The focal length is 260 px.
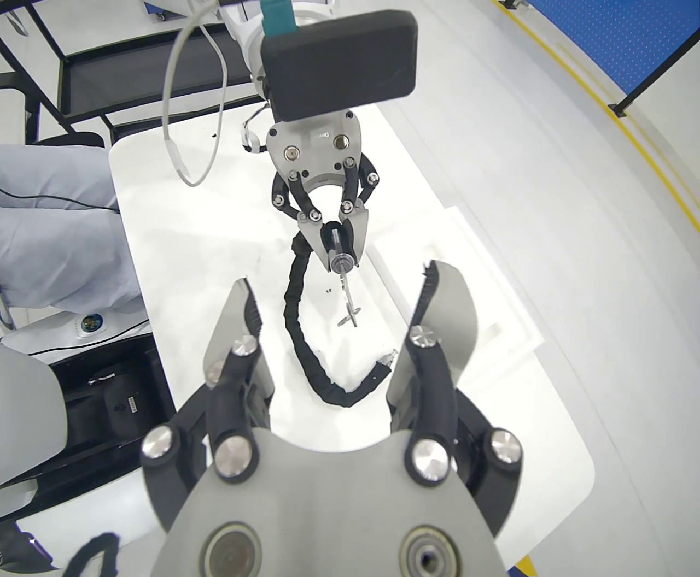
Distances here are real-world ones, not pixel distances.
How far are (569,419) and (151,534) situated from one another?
3.058 ft

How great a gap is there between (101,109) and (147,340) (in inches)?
29.18

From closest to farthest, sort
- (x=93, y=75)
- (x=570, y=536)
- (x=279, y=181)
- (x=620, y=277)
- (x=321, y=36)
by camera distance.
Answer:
1. (x=321, y=36)
2. (x=279, y=181)
3. (x=93, y=75)
4. (x=570, y=536)
5. (x=620, y=277)

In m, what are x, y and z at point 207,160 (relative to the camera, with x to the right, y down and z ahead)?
(-0.271, -0.242, 0.522)

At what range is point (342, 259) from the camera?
0.209 meters

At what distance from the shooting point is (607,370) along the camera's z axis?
1146mm

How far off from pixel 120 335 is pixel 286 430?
516 mm

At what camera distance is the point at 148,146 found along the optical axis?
513 mm

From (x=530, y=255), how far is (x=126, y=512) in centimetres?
177.2

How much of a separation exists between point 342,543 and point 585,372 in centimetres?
162.3

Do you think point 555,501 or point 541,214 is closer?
point 555,501

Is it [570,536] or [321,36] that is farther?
[570,536]

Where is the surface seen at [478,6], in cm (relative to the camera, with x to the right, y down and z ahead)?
(126.4, -248.0, 211.8)

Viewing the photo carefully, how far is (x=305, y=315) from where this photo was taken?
455mm

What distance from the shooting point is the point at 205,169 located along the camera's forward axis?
0.515m

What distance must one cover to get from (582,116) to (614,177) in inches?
21.80

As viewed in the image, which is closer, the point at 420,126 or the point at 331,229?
the point at 331,229

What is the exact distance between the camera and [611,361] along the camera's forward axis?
1164mm

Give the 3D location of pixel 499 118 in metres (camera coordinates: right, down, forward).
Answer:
(1.036, -1.048, 1.611)

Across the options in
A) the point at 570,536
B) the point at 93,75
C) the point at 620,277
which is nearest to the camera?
the point at 93,75

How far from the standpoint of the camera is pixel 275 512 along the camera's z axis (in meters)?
0.049

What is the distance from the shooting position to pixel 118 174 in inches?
19.16

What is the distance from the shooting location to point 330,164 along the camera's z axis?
203mm
